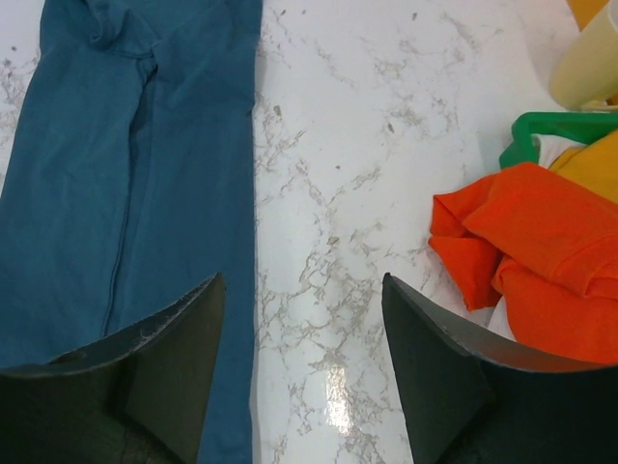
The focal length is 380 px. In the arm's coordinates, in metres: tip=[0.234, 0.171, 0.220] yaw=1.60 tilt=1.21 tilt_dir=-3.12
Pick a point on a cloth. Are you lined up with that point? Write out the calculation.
Cloth: at (127, 198)
Going straight down, the gripper lands at: (295, 332)
Offset right in the image ≈ -0.166 m
Offset up in the image ≈ 0.126 m
Image right, in the arm's axes = (cos(yaw), sin(yaw)) = (cos(1.60), sin(1.60)) = (-0.029, 1.000)
Image up, in the arm's axes = (-sin(yaw), cos(yaw)) = (-1.000, -0.029)
Move = offset right × image right + offset up × image up = -0.166 × (-0.029, 1.000) + 0.126 × (-1.000, -0.029) = (-0.121, -0.170) m
Target = tip + move = (0.234, 0.171) + (-0.121, -0.170) = (0.113, 0.001) m
Distance to move = √((-0.121)² + (-0.170)²) = 0.209 m
Lined up (within 0.02 m)? 0.209 ≥ 0.02, so no
